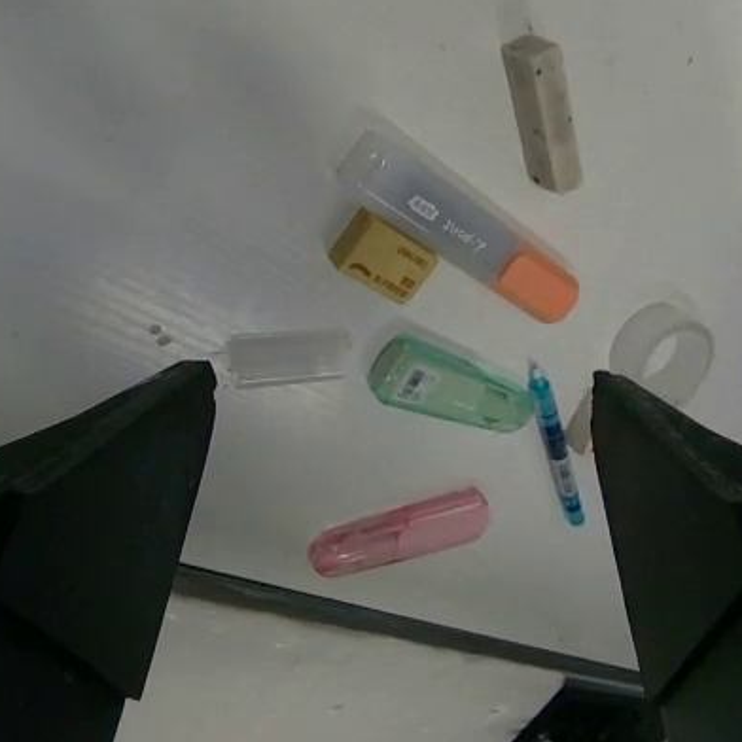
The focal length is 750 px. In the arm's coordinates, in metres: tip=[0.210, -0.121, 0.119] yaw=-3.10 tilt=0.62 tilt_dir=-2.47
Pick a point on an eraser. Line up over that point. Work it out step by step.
Eraser: pixel (534, 70)
Where the gripper would land: (234, 198)
Gap right in the picture ≈ 0.095 m
Gap up in the picture ≈ 0.033 m
Picture right, in the arm's axes = (cos(yaw), sin(yaw)) = (cos(-3.10), sin(-3.10)) = (-0.999, -0.042)
Picture up, in the arm's axes = (-sin(yaw), cos(yaw)) = (0.042, -0.999)
Move = gap right * picture right + gap up * picture up = 0.095 * (-0.999, -0.042) + 0.033 * (0.042, -0.999) = (-0.094, -0.037) m
Goal = tip + move = (0.210, -0.121) + (-0.094, -0.037) = (0.116, -0.158) m
Distance to move = sqrt((-0.094)^2 + (-0.037)^2) = 0.101 m
Already lined up (within 0.02 m)? 0.101 >= 0.02, so no
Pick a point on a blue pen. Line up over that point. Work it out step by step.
Blue pen: pixel (538, 387)
Where the gripper would land: (234, 198)
Gap right in the picture ≈ 0.120 m
Gap up in the picture ≈ -0.111 m
Picture right, in the arm's axes = (cos(yaw), sin(yaw)) = (cos(-3.10), sin(-3.10)) = (-0.999, -0.042)
Picture up, in the arm's axes = (-sin(yaw), cos(yaw)) = (0.042, -0.999)
Move = gap right * picture right + gap up * picture up = 0.120 * (-0.999, -0.042) + (-0.111) * (0.042, -0.999) = (-0.125, 0.106) m
Goal = tip + move = (0.210, -0.121) + (-0.125, 0.106) = (0.085, -0.015) m
Distance to move = sqrt((-0.125)^2 + 0.106^2) = 0.164 m
Already lined up (within 0.02 m)? 0.164 >= 0.02, so no
